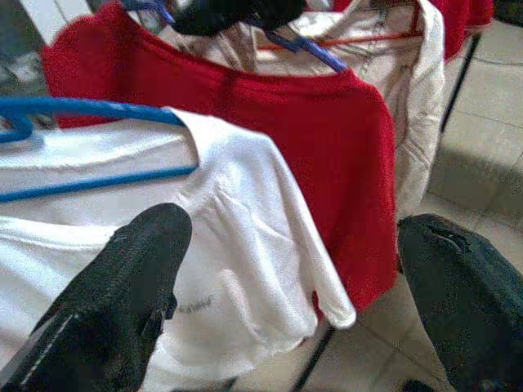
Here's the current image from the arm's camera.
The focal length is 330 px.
depth gap the white shirt located at (238, 278) vs the spot at pixel (148, 113) ... 13.8 centimetres
farther one between the spot at pixel (192, 154) and the spot at pixel (488, 338) ... the spot at pixel (192, 154)
dist the white shirt located at (238, 278) to the spot at pixel (432, 251) ... 26.3 centimetres
the spot at pixel (216, 256) distance from lens ... 30.5 centimetres
the spot at pixel (340, 34) distance from the spot at pixel (148, 113) ... 26.9 centimetres
the spot at pixel (488, 338) to the spot at pixel (216, 256) dist ... 25.9 centimetres
the spot at pixel (192, 154) to the spot at pixel (469, 276) dist ... 17.8 centimetres
